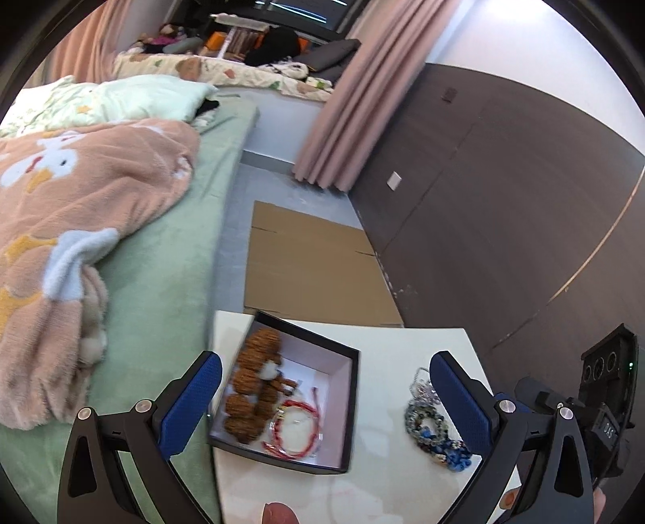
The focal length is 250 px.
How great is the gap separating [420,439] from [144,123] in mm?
731

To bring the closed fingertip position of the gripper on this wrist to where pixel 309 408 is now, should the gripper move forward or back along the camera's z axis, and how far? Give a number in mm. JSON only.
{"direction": "forward", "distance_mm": 87}

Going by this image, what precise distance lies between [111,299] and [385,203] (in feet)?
4.452

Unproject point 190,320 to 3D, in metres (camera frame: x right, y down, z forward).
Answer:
(-0.141, 0.042, 0.234)

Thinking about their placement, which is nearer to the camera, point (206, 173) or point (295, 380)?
point (295, 380)

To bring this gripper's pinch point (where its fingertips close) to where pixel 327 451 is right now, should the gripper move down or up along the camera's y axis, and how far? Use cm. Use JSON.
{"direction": "down", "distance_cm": 11.2}

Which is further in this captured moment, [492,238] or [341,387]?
[492,238]

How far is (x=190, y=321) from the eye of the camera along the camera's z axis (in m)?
0.233

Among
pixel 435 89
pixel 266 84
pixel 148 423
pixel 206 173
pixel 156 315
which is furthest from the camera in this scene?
pixel 266 84

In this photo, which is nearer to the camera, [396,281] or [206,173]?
[206,173]

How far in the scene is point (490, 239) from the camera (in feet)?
2.384

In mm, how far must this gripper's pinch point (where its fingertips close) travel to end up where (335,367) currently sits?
126

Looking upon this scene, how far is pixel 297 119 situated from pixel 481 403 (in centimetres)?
166.3

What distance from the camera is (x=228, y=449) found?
0.464 feet

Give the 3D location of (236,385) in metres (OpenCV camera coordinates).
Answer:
(-0.059, 0.070, 0.148)

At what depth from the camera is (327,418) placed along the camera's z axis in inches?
8.30

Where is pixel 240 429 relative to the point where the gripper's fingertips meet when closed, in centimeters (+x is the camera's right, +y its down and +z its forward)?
(-5.8, 6.9, 1.3)

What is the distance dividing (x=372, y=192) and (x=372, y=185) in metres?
0.047

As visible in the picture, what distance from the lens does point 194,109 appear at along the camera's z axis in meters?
0.489

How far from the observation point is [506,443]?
0.147 ft

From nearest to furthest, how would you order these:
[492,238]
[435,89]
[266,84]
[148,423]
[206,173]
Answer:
[148,423] → [206,173] → [492,238] → [435,89] → [266,84]

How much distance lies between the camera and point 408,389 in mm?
291

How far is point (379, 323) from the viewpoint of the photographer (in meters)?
1.012

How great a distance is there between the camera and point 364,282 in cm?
115.7

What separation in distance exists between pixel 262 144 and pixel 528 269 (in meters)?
1.586

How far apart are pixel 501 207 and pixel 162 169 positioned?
968mm

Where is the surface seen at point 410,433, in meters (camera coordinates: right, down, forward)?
(0.103, 0.184, 0.244)
